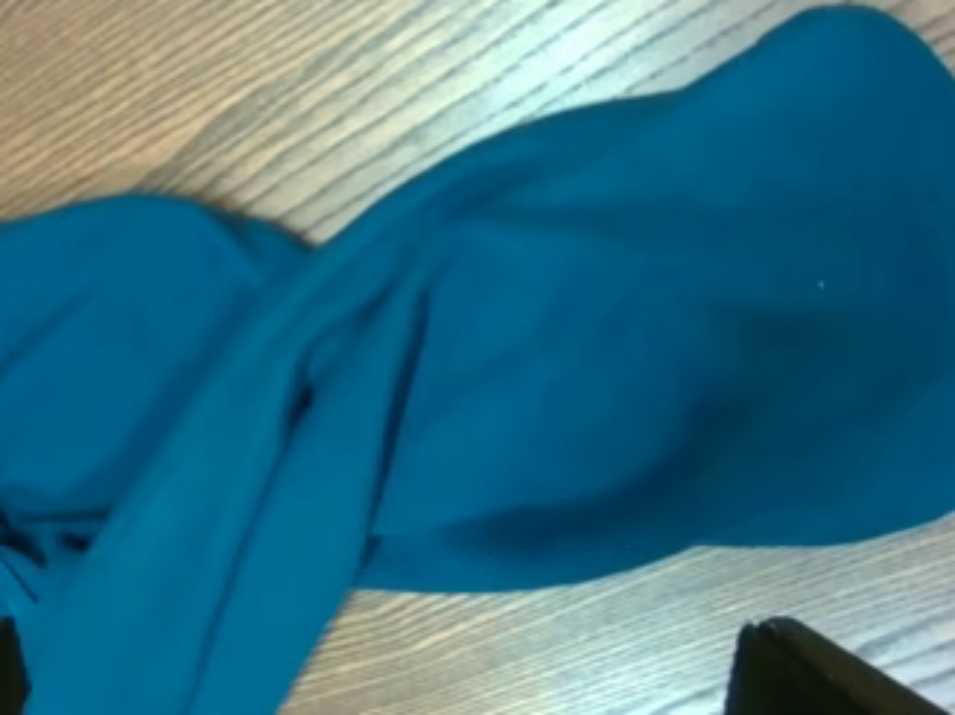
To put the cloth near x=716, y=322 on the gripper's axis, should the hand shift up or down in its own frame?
Down.
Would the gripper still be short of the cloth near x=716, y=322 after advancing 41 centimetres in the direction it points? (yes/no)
No.
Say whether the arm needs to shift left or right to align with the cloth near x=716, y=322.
Right.
